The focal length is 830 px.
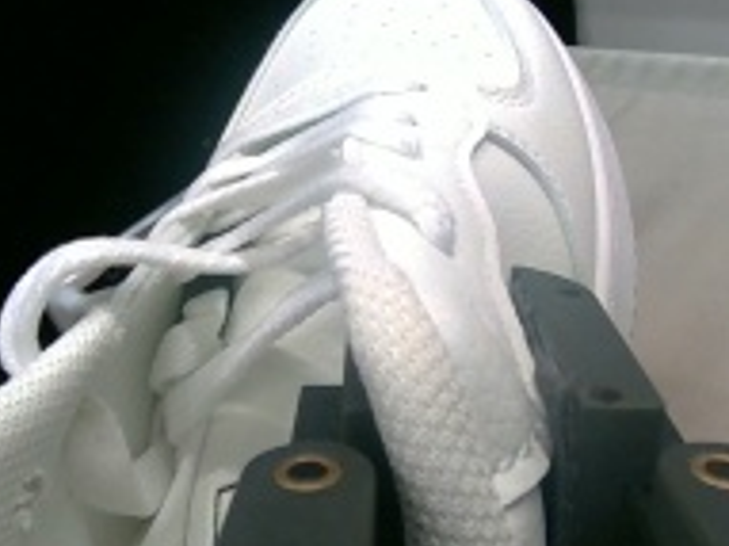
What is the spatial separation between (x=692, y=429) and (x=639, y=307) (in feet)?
0.185

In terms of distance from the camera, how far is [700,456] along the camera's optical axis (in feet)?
0.238

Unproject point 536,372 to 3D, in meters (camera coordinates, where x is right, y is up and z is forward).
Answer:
(0.018, -0.011, 0.087)

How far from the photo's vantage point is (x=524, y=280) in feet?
0.357

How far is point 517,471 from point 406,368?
0.048ft

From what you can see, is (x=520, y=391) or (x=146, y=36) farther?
(x=146, y=36)

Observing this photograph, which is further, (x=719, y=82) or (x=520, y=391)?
(x=719, y=82)

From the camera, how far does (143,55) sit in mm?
1097

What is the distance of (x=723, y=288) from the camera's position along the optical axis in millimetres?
271

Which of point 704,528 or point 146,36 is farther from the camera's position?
point 146,36

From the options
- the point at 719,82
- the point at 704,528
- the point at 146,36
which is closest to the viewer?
the point at 704,528

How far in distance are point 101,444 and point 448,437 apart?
0.059m

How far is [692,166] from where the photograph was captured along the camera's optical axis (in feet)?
1.080

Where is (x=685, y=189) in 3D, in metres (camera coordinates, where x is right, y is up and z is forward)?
(0.125, 0.033, 0.319)

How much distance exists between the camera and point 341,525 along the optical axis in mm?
66

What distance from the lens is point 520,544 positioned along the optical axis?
7.7 cm

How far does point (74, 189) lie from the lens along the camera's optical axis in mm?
1010

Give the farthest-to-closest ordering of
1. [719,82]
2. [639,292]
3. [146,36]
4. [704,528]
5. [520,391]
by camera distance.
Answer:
[146,36] → [719,82] → [639,292] → [520,391] → [704,528]

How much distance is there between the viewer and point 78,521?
0.376 ft

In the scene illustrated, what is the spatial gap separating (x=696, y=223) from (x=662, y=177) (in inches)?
1.36

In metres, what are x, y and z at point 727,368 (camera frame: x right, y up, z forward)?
(0.109, -0.029, 0.243)

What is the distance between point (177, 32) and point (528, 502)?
1.152 metres

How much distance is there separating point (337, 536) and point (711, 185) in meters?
0.291
